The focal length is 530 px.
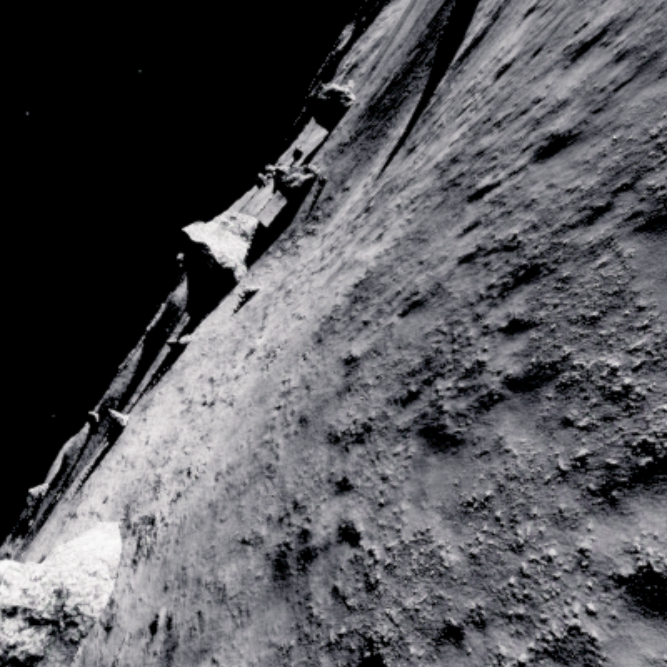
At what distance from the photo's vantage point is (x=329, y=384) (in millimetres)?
13226

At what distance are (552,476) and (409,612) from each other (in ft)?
7.97

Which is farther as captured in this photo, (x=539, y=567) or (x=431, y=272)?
(x=431, y=272)

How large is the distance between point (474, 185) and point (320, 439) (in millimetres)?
6878

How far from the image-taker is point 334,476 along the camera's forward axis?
397 inches

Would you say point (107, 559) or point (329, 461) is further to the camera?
point (107, 559)

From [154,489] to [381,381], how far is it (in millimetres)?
15819

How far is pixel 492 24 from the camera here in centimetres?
2362

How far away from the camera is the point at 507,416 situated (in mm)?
6857

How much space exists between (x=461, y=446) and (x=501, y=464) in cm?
90

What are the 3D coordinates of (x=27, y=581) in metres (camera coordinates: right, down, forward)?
(-9.60, 7.76, 16.94)

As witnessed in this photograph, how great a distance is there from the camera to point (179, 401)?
34117 mm

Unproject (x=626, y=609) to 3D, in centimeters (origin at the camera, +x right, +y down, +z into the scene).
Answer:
(238, 224, 437)

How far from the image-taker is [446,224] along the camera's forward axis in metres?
12.8

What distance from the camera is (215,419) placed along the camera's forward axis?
22364 mm

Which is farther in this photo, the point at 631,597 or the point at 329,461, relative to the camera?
the point at 329,461

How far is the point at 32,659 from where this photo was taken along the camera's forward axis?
16.3 metres

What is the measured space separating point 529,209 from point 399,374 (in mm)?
3788

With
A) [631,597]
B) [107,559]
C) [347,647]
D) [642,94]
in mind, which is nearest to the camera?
[631,597]

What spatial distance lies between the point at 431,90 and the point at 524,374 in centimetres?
3048

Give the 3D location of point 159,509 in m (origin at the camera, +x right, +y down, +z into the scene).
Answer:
(-6.48, 6.53, 20.03)

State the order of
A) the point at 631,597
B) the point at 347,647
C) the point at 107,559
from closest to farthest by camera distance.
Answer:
1. the point at 631,597
2. the point at 347,647
3. the point at 107,559

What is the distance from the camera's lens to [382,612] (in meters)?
6.85
